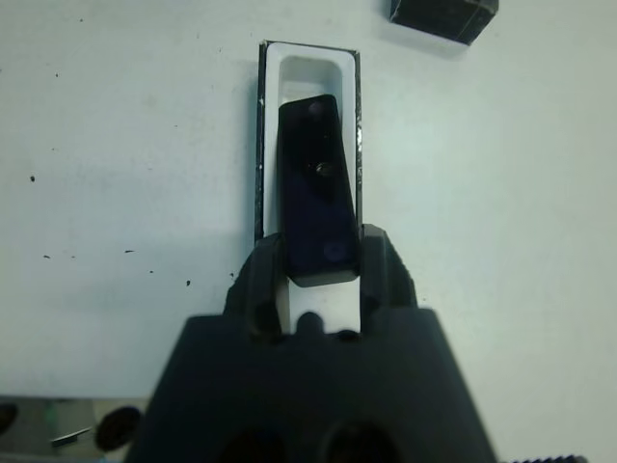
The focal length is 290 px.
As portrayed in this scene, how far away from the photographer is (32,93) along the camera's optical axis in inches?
5.39

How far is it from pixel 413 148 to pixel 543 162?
85 mm

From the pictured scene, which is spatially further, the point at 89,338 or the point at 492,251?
the point at 492,251

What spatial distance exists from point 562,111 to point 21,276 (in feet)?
1.036

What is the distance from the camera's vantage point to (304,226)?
0.360ft

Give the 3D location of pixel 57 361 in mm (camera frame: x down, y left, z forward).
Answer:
(52, 118, 127)

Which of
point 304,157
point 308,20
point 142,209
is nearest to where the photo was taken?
point 304,157

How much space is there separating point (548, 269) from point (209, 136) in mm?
205

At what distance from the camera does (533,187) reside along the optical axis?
0.172 metres

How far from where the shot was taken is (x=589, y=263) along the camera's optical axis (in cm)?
17.2

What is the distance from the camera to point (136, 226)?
0.138 meters

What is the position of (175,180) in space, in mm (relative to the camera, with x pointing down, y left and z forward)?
(-33, 71, 143)

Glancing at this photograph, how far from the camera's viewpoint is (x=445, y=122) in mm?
169

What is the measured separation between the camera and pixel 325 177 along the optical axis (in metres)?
0.114

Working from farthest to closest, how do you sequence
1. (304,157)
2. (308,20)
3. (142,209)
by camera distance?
1. (308,20)
2. (142,209)
3. (304,157)

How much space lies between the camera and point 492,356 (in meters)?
0.157

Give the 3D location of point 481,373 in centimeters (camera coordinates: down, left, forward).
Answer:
(6.9, -8.9, 15.5)

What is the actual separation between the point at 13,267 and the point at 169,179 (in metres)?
0.081

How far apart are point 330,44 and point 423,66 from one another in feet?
0.188

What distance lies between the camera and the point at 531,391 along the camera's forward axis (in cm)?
15.8

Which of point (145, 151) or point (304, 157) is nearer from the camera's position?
point (304, 157)

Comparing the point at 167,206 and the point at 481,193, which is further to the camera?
the point at 481,193

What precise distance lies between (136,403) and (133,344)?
1.05 inches
